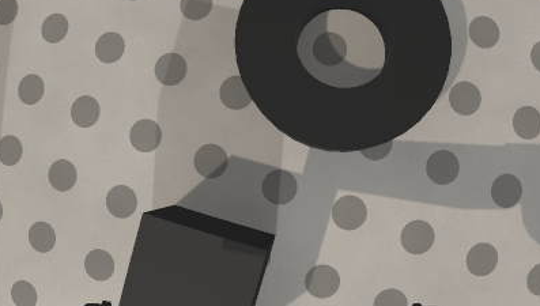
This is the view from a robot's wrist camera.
lens-to-block at pixel (193, 283) distance:
15.4 centimeters
lens-to-pixel (83, 101) distance:
19.8 centimeters
lens-to-pixel (397, 301) distance:
18.7 centimeters
